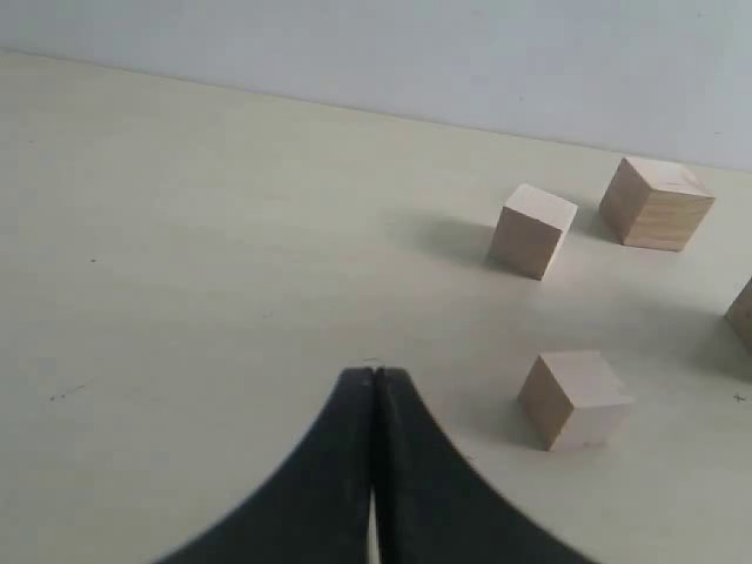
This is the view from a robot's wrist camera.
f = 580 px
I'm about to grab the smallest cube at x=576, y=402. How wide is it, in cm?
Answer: I'd put it at 5.4 cm.
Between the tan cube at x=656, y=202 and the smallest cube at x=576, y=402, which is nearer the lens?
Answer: The closer one is the smallest cube.
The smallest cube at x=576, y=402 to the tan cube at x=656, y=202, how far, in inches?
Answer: About 10.4 in, straight-line.
